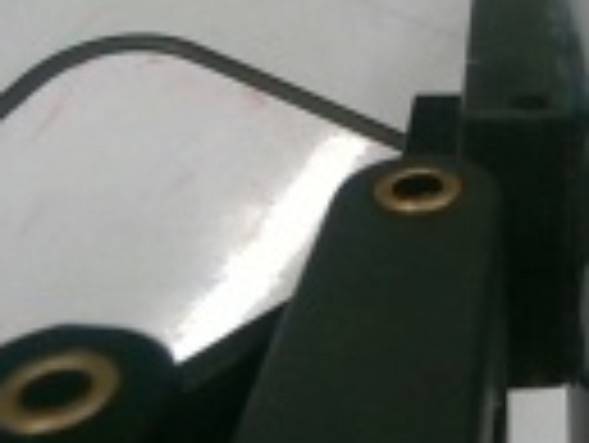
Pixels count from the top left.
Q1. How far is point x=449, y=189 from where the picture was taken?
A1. 73 mm

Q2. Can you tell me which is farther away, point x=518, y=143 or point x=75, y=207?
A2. point x=75, y=207

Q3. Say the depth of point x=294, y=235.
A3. 154 mm

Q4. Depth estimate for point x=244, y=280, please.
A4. 150 mm

